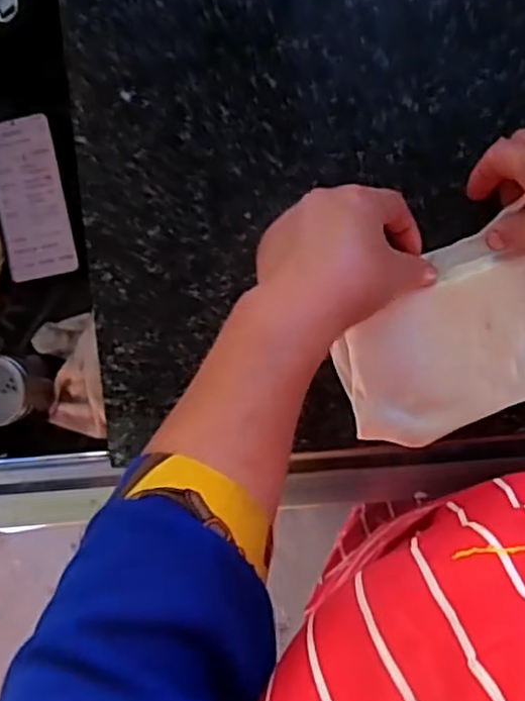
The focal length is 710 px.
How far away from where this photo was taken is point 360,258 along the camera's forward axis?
0.380 metres

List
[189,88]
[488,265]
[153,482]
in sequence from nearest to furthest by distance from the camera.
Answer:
[153,482] < [488,265] < [189,88]

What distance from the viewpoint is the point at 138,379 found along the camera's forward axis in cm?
51.1

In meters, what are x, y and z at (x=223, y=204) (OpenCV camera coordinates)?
(-0.025, -0.102, 0.492)

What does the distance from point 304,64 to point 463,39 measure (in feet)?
0.353

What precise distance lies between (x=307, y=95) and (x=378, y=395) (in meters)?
0.208

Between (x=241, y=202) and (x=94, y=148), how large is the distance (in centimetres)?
10.9

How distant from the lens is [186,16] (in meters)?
0.485

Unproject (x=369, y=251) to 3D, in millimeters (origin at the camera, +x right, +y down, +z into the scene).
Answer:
(60, -56, 385)

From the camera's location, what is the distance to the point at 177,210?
1.631ft

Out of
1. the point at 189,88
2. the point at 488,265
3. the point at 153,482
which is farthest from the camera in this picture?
the point at 189,88

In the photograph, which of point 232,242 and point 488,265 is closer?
point 488,265

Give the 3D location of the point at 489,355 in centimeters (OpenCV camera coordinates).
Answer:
(15.0, 0.2, 45.4)

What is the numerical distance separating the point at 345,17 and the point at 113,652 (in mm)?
400

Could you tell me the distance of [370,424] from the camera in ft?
1.535

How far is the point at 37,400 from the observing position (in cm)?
73.2

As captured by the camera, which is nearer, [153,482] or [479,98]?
[153,482]

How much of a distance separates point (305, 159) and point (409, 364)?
0.512 feet

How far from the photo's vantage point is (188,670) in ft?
0.925

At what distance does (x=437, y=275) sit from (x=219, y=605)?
0.255 meters

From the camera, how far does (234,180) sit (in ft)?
1.601

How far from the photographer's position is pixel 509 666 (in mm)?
164
